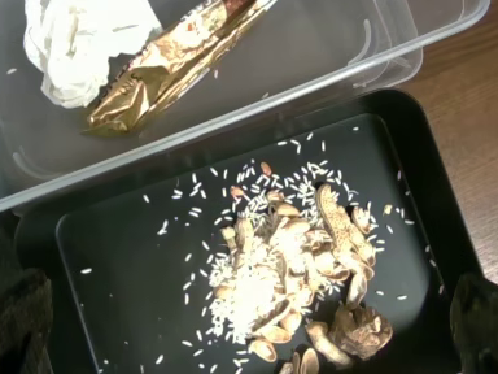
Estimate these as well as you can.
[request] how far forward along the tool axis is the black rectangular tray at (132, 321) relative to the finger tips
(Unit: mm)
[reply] 138 mm ahead.
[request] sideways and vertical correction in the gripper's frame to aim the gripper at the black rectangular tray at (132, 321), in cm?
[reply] In gripper coordinates, pointing the fingers straight at the black rectangular tray at (132, 321) calls for a shift of 8.1 cm to the left and 16.2 cm down.
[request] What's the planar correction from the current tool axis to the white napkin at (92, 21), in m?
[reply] To line the gripper up with the white napkin at (92, 21) in its own frame, it should move 0.098 m to the left and 0.030 m up.
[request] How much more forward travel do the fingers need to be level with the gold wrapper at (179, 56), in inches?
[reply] Approximately 8.2 in.
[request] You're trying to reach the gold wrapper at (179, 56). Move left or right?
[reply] Left, as far as I can tell.
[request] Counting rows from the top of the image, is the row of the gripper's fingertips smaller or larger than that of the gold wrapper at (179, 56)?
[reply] The row number is larger for the gripper's fingertips.
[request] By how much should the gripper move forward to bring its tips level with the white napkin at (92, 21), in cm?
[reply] That'd be 19.3 cm.
